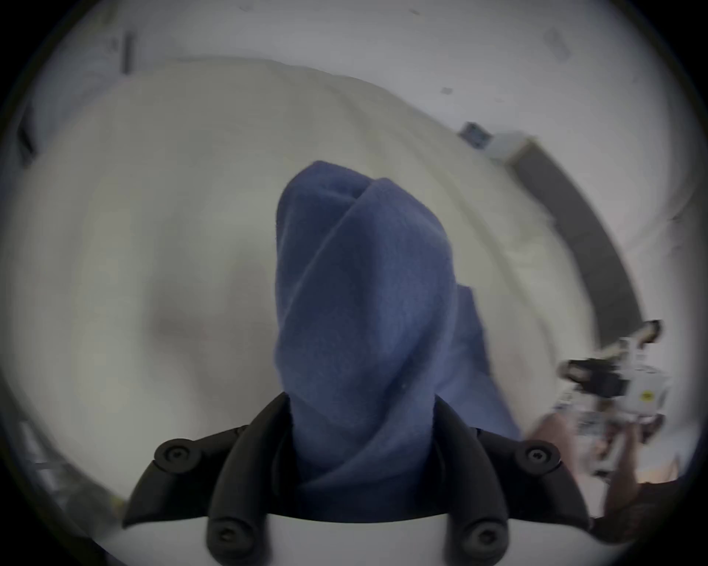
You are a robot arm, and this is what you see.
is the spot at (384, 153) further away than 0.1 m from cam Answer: Yes.
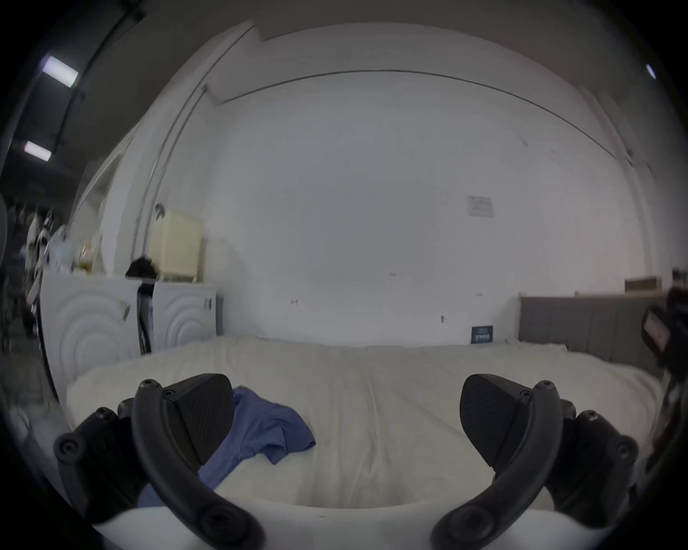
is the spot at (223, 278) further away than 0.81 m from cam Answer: Yes.
